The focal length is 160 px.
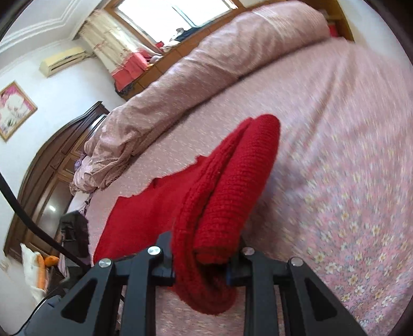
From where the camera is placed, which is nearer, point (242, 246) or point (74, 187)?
point (242, 246)

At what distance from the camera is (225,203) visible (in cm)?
8.4

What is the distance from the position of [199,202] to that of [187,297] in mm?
56

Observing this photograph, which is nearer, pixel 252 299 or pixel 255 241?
pixel 252 299

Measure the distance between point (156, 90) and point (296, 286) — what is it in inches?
23.00

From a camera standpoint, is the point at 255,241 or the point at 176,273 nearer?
the point at 176,273

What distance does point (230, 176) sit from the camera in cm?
9.5

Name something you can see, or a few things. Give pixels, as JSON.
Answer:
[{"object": "bed", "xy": [337, 155]}]

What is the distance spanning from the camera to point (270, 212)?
0.592ft

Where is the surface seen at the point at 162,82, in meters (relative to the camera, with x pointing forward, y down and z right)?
(0.486, -0.295, -0.146)

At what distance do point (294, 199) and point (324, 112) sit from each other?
0.536 ft

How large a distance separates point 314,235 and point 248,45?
538 mm

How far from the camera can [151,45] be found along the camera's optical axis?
1941 mm

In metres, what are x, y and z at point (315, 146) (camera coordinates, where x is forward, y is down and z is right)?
(0.189, -0.033, 0.153)

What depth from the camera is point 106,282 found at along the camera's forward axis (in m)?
0.049

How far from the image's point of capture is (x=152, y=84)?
50.8 centimetres

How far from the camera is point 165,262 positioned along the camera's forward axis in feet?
0.235

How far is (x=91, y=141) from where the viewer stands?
105.4cm
